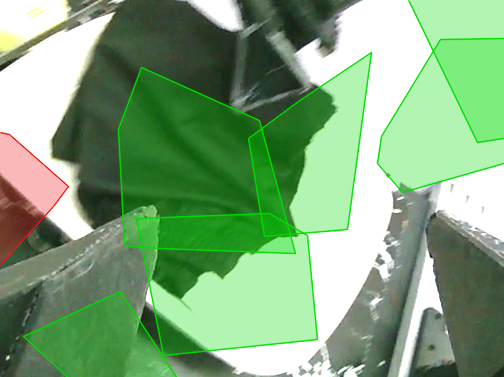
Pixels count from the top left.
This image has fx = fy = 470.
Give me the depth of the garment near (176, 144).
452 millimetres
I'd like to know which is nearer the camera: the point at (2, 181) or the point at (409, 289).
The point at (2, 181)
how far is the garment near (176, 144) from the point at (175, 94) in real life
49 millimetres
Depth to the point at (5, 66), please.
441 millimetres
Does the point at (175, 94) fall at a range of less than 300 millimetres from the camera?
No
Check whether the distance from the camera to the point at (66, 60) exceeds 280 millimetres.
Yes
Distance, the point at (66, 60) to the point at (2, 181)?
127 millimetres
